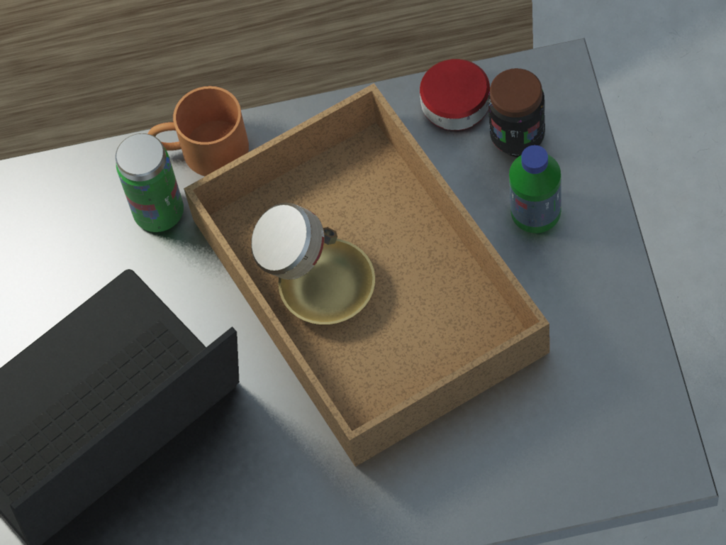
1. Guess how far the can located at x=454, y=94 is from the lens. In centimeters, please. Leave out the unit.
267
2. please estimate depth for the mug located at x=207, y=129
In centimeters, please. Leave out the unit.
271
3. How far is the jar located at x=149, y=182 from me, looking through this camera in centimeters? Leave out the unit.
255
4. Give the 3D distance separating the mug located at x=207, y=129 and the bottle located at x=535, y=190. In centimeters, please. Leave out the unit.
43
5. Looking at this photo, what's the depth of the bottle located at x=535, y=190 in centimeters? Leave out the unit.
254
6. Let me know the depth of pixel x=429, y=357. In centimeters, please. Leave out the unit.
255
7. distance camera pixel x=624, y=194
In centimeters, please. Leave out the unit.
263
